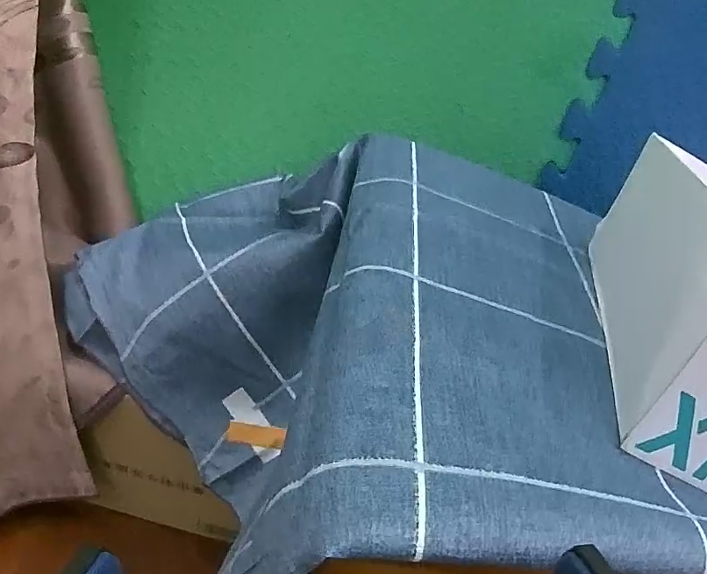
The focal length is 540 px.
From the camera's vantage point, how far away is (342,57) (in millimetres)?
508

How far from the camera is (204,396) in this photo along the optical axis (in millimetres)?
458

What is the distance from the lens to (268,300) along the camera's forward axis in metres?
0.436

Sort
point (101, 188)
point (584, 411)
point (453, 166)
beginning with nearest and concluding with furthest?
1. point (584, 411)
2. point (453, 166)
3. point (101, 188)

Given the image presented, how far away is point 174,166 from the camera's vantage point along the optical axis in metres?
0.575

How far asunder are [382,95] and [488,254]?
26.4 cm

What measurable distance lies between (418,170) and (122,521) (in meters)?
0.531

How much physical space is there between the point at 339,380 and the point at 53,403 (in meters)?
0.380

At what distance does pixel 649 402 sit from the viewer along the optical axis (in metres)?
0.209

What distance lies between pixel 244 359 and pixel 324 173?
177mm

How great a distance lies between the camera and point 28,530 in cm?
52.6

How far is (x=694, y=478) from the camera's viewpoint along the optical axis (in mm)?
211

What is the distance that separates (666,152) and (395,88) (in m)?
0.289

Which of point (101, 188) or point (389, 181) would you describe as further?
point (101, 188)

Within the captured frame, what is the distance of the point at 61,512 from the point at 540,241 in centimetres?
61.5

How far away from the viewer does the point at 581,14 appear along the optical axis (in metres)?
0.444

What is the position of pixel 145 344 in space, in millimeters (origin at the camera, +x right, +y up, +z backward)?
(-182, -46, -446)

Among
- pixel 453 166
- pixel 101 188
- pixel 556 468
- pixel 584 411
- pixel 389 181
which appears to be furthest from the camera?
pixel 101 188

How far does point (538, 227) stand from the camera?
40.1 centimetres

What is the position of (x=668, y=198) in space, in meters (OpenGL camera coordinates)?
(0.180, 0.059, -0.273)

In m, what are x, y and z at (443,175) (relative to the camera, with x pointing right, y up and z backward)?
(0.071, 0.090, -0.422)

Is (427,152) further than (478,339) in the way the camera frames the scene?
Yes

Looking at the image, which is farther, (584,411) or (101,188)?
(101,188)
